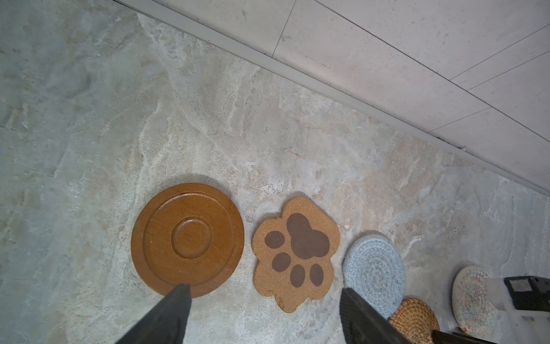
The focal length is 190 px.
What distance separates pixel [137, 176] from the camera, in cm? Return JSON. Answer: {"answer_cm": 20.1}
how far away is pixel [240, 94] from the camera in this shot
Measure in cm. Return JSON. Answer: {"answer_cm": 24.8}
Is pixel [256, 33] more remote from the camera than the coasters at pixel [187, 239]? Return JSON. Answer: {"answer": true}
what is distance of pixel [43, 33] to the camera
Measure in cm. Return JSON. Answer: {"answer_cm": 19.2}
What is the distance between pixel [137, 176] and pixel [43, 33], measured point to point, in cm? Return JSON. Answer: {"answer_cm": 16.0}
Need to know if pixel [390, 244] is further from the camera than pixel [195, 117]. Return JSON. Answer: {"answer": true}
Distance of pixel [184, 204] from the lens, in cm? Return JSON. Answer: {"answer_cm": 20.2}
How far is pixel [256, 33] away from the coasters at pixel [187, 239], in cm? Return JSON. Answer: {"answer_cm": 26.1}
